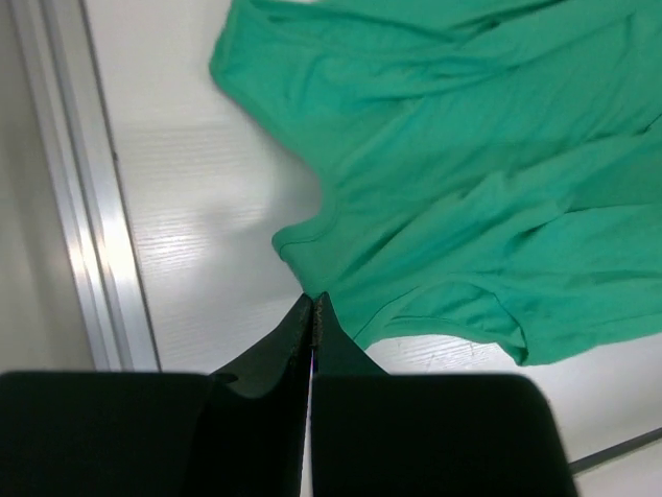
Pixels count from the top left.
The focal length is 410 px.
Which of the spot at [284, 341] and the silver metal rail at [74, 186] is at the greater distance from the camera? Answer in JSON.
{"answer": "silver metal rail at [74, 186]"}
From the camera, how far is the spot at [30, 39] (centimeters)? Answer in JSON.
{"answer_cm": 31.5}
What's the distance between the spot at [222, 363] and the silver metal rail at [74, 186] (centimeters)? Answer in JSON.
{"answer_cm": 19.2}
What distance separates the spot at [222, 363] from the camera (centimeters)? Answer in JSON.
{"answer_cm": 36.3}
Camera-to-spot at [160, 287] range (centimeters)? Answer in JSON.
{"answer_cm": 34.6}
